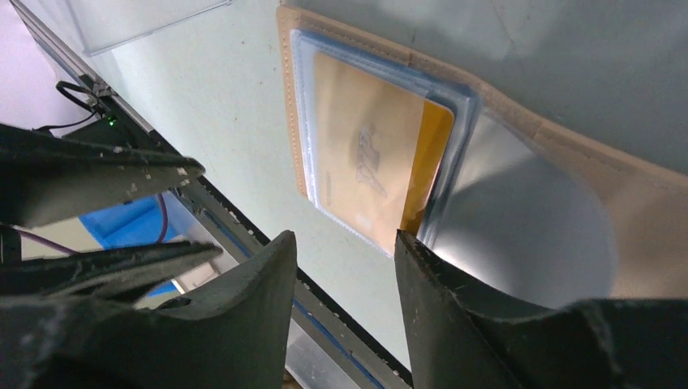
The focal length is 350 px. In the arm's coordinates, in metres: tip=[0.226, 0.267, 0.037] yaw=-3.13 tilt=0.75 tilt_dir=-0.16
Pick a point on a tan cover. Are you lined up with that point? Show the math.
Tan cover: at (641, 190)
Where the gripper would land if it went straight down: (372, 213)
Offset right in the picture ≈ 0.077 m
Offset up in the picture ≈ 0.060 m
Picture right, in the arm's axes = (cos(yaw), sin(yaw)) = (cos(-3.13), sin(-3.13)) = (-1.000, -0.012)
Picture up, in the arm's axes = (-sin(yaw), cos(yaw)) = (0.012, -1.000)
Move = offset right * picture right + offset up * picture up = 0.077 * (-1.000, -0.012) + 0.060 * (0.012, -1.000) = (-0.076, -0.061) m
Target = tip + move = (0.226, 0.267) + (-0.076, -0.061) = (0.150, 0.206) m
Distance to move = sqrt((-0.076)^2 + (-0.061)^2) = 0.097 m
Lined up (within 0.02 m)? 0.097 >= 0.02, so no
